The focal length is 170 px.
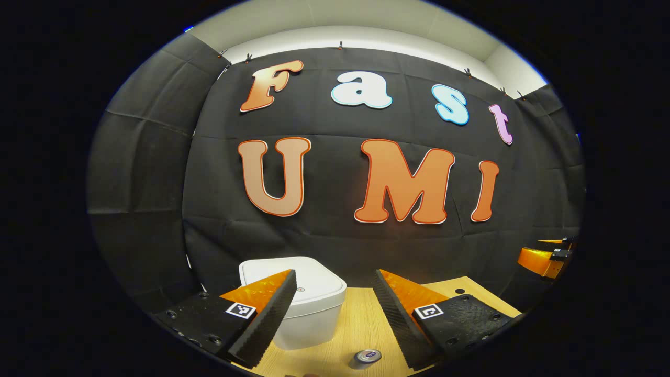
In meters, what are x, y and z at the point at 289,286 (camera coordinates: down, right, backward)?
(0.093, -0.040, -0.121)

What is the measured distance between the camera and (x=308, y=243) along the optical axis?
61.8 centimetres

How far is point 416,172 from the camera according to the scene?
54.0 centimetres

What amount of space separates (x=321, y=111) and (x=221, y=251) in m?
0.85

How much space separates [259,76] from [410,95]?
2.402 feet

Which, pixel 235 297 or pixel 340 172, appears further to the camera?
pixel 340 172

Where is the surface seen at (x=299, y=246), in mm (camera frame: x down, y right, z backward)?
(245, -148, -628)

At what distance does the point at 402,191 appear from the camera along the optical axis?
1.813 feet

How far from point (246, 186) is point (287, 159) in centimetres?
22.9

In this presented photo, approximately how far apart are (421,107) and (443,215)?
19.60 inches

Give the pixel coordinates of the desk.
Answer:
[361, 319]

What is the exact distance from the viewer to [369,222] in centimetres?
58.2

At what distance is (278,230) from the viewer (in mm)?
636

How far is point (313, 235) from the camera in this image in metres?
0.61

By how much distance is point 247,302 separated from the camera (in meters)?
0.07

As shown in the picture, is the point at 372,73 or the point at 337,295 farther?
the point at 372,73

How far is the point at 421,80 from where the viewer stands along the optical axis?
0.51 m

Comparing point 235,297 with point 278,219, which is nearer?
point 235,297
